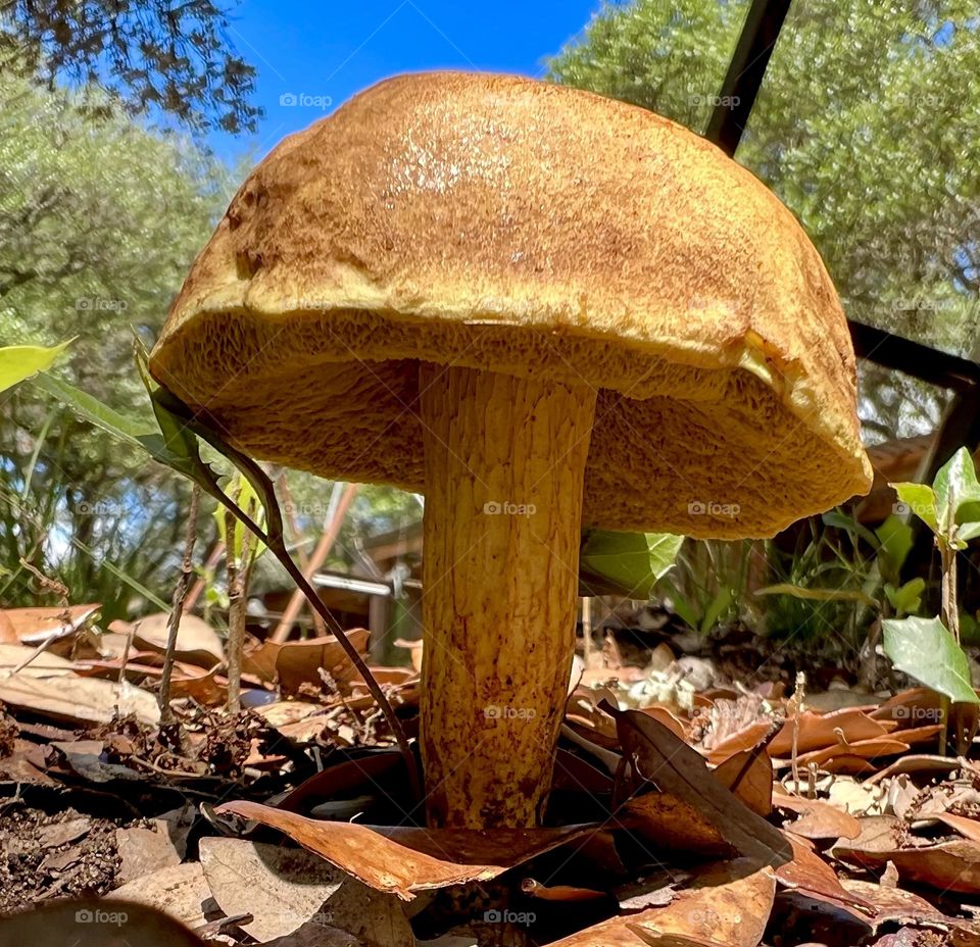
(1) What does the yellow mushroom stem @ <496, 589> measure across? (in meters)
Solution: 0.025
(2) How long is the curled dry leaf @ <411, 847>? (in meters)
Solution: 0.053
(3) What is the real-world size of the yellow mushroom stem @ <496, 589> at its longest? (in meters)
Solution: 0.075
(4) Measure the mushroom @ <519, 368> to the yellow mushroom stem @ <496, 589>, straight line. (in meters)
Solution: 0.039
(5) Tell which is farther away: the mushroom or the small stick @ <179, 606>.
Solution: small stick
